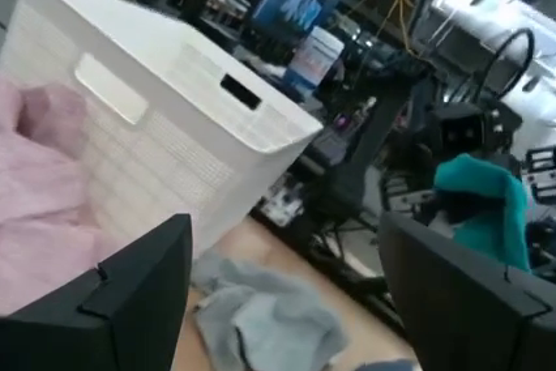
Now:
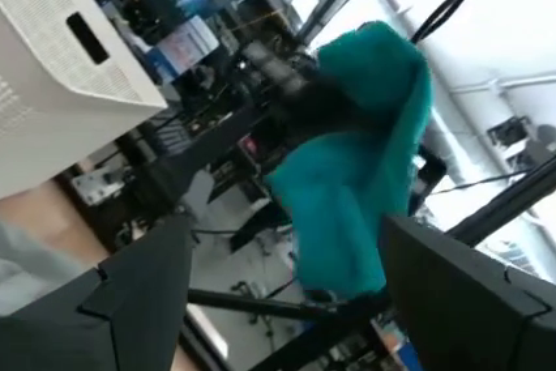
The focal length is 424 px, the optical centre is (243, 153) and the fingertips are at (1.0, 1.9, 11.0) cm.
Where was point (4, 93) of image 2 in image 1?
[223, 170]
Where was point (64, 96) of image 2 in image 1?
[259, 157]
